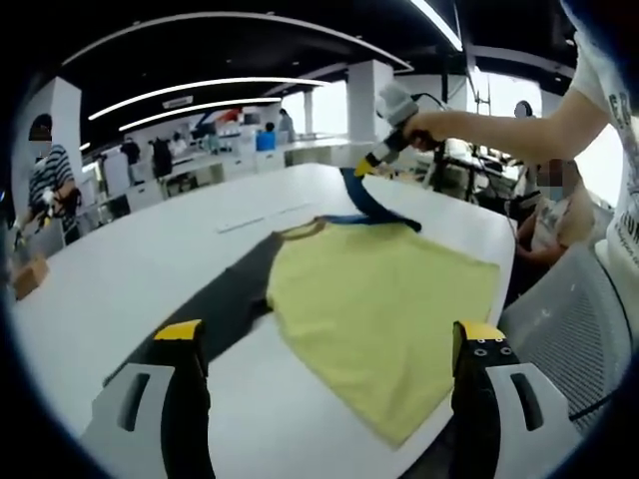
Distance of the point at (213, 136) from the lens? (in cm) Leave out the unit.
457.9
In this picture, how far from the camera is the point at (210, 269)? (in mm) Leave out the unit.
354
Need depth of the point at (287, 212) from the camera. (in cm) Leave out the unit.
58.8
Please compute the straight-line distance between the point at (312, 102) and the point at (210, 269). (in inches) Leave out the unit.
240.7
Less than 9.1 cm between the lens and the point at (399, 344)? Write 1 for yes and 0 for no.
0
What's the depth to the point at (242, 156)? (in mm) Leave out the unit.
2183
